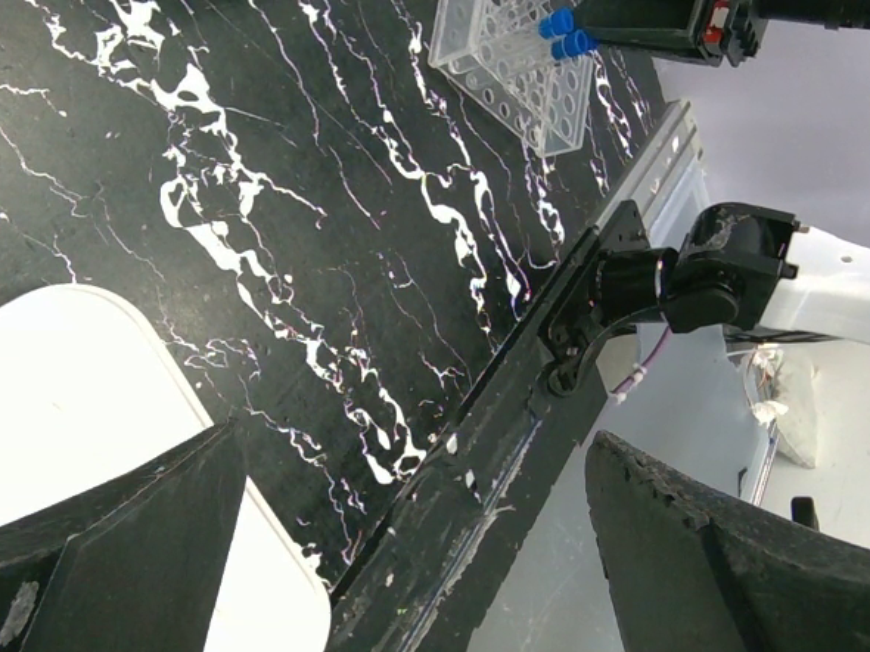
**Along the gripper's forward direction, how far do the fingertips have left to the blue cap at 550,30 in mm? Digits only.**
293

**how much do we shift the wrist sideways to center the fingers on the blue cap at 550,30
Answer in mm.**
right 76

